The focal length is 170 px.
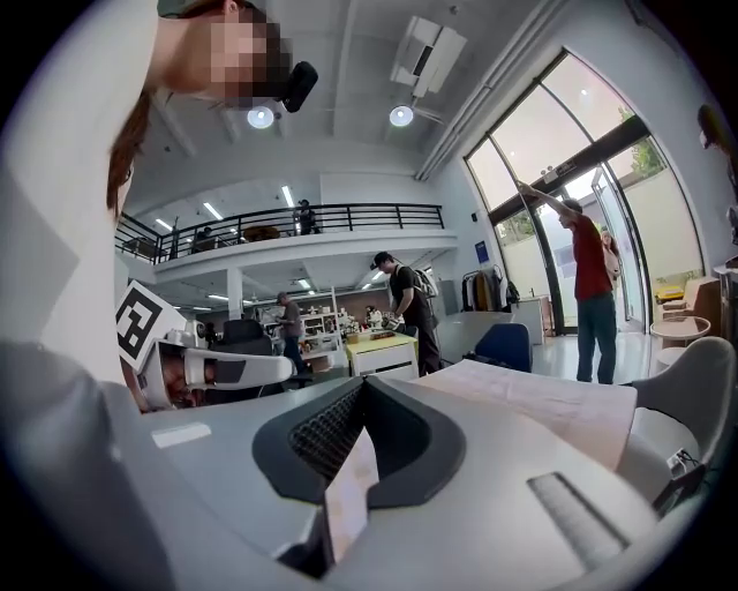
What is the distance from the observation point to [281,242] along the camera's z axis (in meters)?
3.334

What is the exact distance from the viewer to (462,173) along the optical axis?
3535 millimetres

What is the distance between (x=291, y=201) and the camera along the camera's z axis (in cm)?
586.8

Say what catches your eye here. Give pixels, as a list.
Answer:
- table (542, 404)

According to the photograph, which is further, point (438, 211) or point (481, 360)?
point (438, 211)

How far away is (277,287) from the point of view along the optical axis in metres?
6.189

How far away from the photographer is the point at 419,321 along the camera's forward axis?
6.381ft

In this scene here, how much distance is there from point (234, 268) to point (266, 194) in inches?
152.49

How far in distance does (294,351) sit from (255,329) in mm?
1857

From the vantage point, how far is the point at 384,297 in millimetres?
7961

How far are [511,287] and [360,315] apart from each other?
589.7 cm

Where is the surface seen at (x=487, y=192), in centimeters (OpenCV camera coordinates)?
(282.6, -235.7, 329.4)

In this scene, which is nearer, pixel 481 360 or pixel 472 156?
pixel 481 360

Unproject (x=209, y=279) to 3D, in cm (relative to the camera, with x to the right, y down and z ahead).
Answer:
(-473.5, -37.7, 419.4)

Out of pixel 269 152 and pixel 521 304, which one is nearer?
pixel 521 304

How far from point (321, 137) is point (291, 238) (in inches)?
135.97

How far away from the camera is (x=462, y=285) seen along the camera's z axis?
12.234 feet

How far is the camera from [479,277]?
330.3 centimetres
